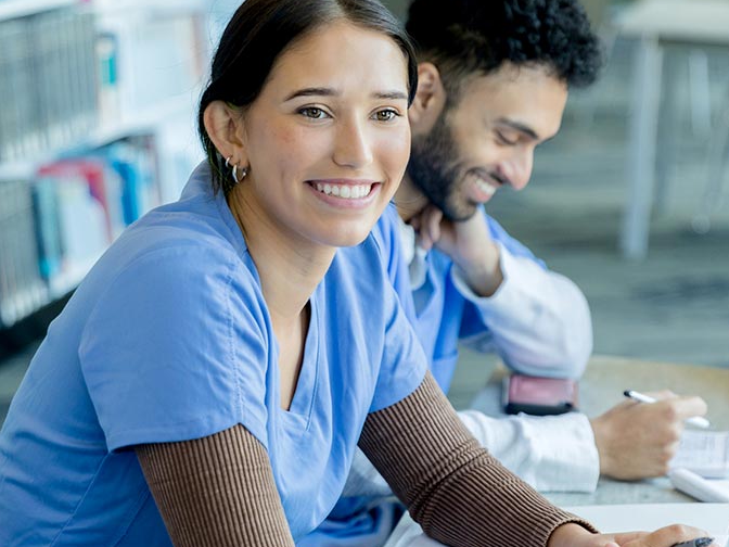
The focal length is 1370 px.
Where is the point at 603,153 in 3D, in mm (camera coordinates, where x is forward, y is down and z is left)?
(7020, -608, -1210)

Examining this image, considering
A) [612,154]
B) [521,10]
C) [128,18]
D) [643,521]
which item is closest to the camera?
[643,521]

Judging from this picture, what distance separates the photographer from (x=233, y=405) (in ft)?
3.89

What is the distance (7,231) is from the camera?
3.74 metres

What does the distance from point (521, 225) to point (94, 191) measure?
2.13 metres

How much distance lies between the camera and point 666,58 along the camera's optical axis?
6614 mm

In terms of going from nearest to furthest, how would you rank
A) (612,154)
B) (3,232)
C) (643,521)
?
(643,521) < (3,232) < (612,154)

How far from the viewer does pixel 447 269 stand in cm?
202

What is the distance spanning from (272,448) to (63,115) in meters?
2.86

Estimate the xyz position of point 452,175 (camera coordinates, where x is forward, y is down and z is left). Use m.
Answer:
(1.91, -0.14, -0.12)

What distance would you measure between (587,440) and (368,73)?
548mm

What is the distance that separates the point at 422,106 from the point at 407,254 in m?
0.22

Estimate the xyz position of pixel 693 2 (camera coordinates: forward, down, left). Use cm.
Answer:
(567, -110, -134)

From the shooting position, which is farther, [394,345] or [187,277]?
[394,345]

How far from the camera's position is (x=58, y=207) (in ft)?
13.1

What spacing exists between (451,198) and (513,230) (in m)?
3.67

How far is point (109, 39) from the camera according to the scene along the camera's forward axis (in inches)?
165

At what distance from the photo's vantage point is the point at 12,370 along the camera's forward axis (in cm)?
387

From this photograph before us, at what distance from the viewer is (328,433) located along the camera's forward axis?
4.61 feet

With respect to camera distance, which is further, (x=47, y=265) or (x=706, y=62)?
(x=706, y=62)

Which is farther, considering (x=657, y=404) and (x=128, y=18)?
(x=128, y=18)

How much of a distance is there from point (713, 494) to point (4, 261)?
260cm

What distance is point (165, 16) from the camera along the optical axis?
4.69 m
